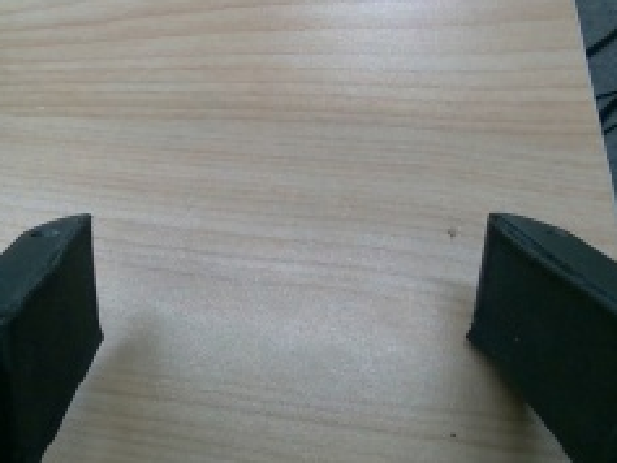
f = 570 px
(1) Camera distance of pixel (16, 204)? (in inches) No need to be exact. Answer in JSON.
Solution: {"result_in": 5}
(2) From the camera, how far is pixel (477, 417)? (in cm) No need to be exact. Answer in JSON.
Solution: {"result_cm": 10}
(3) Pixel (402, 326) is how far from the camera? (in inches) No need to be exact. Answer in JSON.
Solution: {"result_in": 4}
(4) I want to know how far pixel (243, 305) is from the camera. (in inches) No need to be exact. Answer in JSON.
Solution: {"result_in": 4}
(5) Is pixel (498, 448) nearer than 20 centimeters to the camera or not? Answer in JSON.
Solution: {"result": true}
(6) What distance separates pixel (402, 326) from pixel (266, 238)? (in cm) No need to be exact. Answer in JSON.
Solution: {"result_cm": 3}
